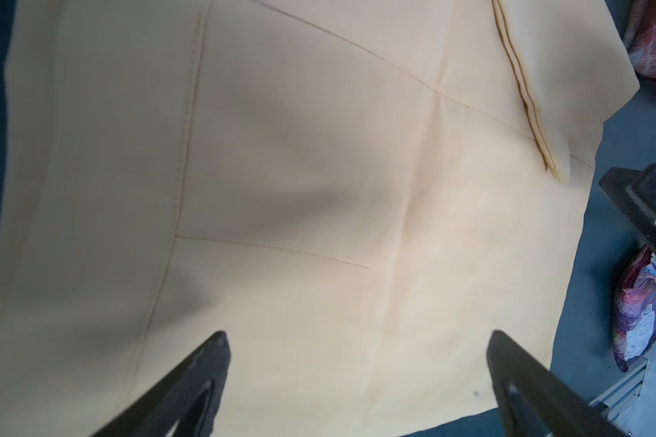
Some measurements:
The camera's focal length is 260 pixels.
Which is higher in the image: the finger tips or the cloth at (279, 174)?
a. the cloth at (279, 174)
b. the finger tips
a
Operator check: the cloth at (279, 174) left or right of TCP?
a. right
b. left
b
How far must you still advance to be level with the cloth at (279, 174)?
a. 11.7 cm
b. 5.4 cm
b
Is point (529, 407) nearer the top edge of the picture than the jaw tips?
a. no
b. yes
a
